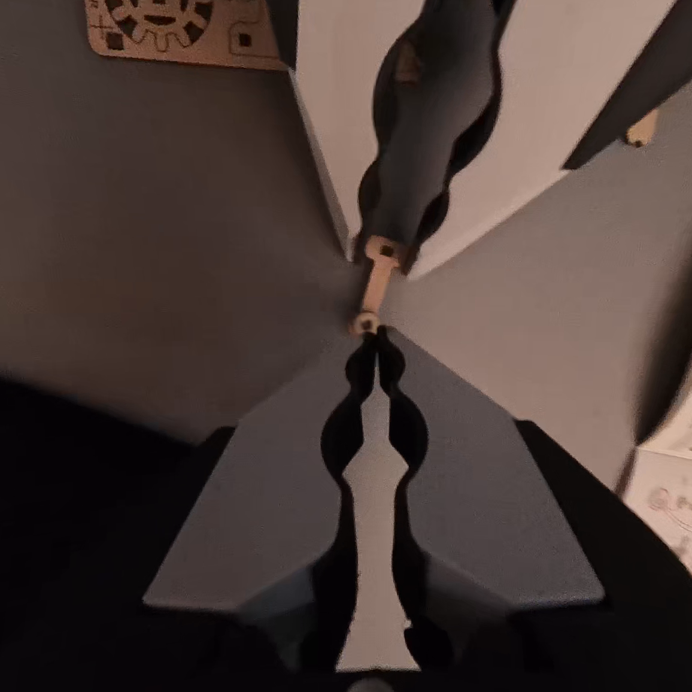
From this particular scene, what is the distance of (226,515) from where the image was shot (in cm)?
7.7

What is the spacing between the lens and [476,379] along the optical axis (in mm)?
179

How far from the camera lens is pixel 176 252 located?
0.546ft

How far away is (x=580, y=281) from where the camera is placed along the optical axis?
17.4 cm

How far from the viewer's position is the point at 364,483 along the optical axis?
185 millimetres

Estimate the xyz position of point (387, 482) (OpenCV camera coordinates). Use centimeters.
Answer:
(1.7, 5.4, 18.5)

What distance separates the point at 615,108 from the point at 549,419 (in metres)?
0.120

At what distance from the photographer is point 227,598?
64 millimetres

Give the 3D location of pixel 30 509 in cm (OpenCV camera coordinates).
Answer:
(-10.0, 5.3, 15.9)

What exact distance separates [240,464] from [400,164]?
11.8 centimetres

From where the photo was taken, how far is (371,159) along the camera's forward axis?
0.400 ft

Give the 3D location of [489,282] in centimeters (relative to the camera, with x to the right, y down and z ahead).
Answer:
(5.3, -2.2, 17.3)

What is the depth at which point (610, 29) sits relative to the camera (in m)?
0.086

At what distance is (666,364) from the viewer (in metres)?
0.181
